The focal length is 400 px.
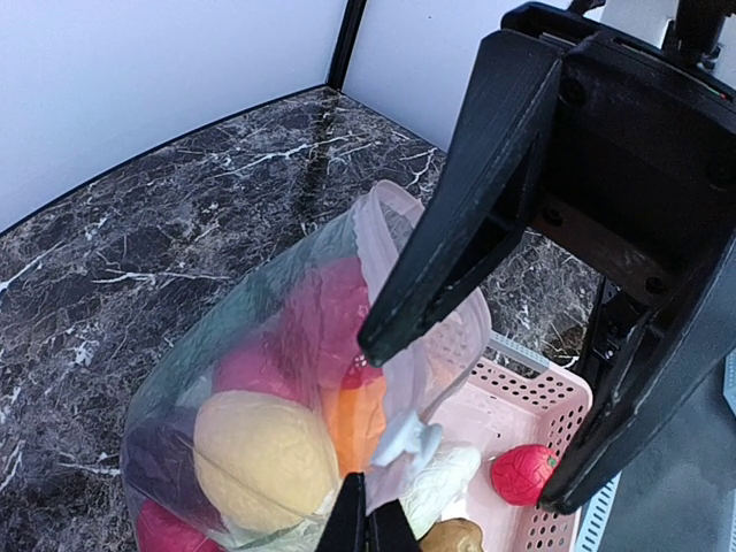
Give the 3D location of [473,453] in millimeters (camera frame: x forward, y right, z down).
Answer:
(331, 107, 164)

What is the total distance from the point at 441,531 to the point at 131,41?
68.4cm

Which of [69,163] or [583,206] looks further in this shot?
[69,163]

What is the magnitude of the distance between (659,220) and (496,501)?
1.201 ft

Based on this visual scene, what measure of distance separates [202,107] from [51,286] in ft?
1.328

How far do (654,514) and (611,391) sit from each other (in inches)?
21.38

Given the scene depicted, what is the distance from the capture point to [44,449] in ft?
0.875

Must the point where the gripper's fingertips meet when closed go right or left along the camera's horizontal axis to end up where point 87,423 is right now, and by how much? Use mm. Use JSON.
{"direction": "left", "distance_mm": 260}

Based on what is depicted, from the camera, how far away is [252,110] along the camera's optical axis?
0.684 meters

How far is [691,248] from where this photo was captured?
7.8 centimetres

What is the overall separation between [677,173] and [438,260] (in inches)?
2.51

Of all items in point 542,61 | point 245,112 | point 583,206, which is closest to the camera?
point 542,61

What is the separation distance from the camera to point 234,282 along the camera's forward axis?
0.443 metres

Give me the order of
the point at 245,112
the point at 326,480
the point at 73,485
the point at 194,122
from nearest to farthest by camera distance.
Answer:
the point at 326,480, the point at 73,485, the point at 194,122, the point at 245,112

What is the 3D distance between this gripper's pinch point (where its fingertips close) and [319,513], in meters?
0.099

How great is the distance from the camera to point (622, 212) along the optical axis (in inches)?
3.68

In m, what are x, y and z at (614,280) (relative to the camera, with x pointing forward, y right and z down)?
(0.108, 0.082, 0.001)

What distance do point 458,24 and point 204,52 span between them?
48.1cm

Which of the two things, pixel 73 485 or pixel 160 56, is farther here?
pixel 160 56

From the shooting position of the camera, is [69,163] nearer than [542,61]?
No

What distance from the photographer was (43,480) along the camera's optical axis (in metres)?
0.249

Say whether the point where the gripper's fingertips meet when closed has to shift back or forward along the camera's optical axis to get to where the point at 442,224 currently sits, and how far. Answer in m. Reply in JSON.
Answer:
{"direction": "back", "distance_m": 0.020}

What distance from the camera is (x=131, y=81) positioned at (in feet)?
1.516

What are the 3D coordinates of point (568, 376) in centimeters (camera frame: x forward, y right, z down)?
(36.9, 22.4, 10.5)

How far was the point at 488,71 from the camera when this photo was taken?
75 mm

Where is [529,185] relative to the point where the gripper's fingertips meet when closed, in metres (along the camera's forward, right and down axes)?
(0.006, 0.044, -0.079)

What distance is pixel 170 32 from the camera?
1.515 feet
